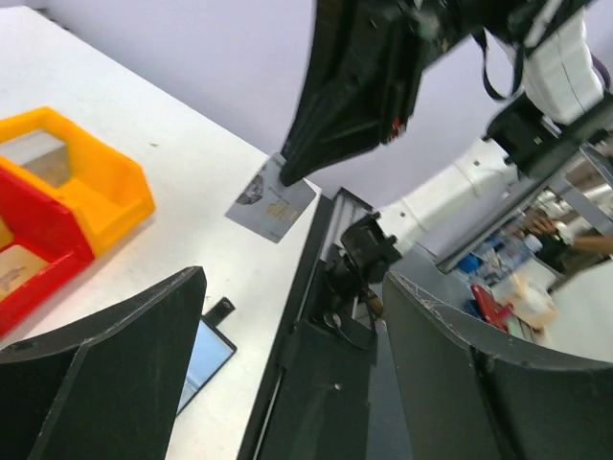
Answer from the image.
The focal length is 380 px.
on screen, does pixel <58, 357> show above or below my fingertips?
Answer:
below
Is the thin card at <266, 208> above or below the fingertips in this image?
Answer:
above
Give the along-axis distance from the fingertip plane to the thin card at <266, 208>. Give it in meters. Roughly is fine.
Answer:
0.10 m
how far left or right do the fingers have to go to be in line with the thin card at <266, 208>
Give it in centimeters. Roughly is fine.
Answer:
left: 2 cm
